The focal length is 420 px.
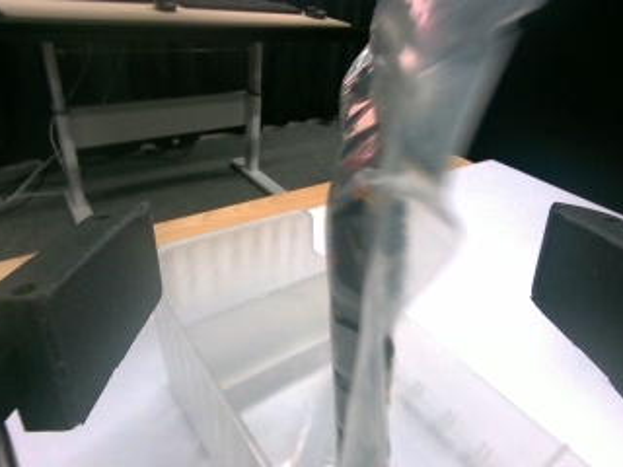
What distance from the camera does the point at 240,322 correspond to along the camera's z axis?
257 millimetres

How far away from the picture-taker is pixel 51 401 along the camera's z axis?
0.218ft

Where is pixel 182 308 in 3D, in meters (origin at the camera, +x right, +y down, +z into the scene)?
(-0.079, 0.046, 0.259)

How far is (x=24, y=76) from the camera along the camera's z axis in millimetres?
1731

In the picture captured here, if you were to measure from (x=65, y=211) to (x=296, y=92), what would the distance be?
143.0 centimetres

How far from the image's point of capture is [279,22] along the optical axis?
119.9 centimetres

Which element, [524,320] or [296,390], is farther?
[524,320]

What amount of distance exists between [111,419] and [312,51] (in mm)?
2472

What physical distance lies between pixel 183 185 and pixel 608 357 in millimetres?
1898

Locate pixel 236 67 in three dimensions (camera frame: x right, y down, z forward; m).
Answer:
(-0.364, -0.810, 2.058)

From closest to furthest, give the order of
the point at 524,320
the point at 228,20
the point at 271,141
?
the point at 524,320 < the point at 228,20 < the point at 271,141

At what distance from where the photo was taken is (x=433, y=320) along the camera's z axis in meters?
0.348

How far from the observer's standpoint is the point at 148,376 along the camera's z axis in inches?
10.88

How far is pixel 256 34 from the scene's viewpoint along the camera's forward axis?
44.23 inches

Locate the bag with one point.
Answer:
(374,195)

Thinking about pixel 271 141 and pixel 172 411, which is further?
pixel 271 141

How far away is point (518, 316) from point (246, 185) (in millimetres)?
1646

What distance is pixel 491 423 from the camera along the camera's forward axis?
229mm

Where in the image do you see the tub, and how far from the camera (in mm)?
(240,263), 273 mm
